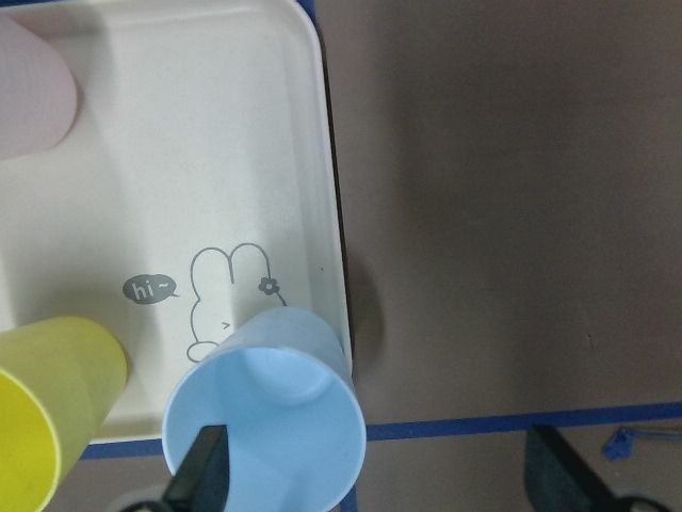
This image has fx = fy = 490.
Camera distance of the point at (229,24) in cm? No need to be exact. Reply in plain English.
From where the picture was taken, the point at (229,24) is about 24 centimeters away.

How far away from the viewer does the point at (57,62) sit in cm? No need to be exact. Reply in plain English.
The point at (57,62) is at a depth of 23 centimeters.

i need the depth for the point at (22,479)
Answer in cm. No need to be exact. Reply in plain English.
The distance between the lens and the point at (22,479) is 22 centimeters.

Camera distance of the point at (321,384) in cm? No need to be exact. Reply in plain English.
The distance between the camera and the point at (321,384) comes out to 27 centimeters.

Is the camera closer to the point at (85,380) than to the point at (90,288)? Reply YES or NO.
YES

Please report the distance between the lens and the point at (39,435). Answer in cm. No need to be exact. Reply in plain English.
The point at (39,435) appears at a camera distance of 24 centimeters.

